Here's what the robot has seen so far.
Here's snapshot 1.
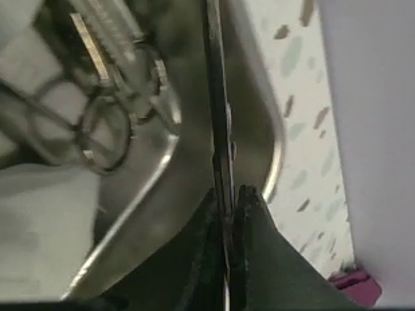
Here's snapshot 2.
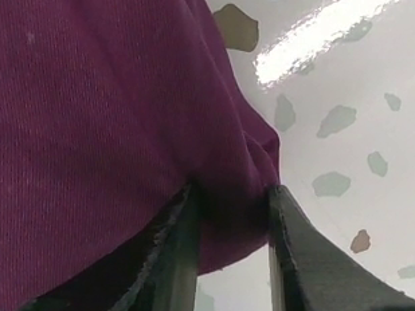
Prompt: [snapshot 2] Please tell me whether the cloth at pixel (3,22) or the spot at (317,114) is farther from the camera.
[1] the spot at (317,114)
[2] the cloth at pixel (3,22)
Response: 1

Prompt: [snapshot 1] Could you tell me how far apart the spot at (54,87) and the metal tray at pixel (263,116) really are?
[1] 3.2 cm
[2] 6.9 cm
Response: 2

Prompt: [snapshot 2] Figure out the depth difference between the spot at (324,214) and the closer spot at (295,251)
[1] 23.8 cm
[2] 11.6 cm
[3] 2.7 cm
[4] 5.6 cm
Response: 2

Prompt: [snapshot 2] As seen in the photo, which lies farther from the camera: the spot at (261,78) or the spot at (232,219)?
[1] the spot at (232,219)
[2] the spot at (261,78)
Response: 2

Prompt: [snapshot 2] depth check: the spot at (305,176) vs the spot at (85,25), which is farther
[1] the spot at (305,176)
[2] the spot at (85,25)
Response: 1

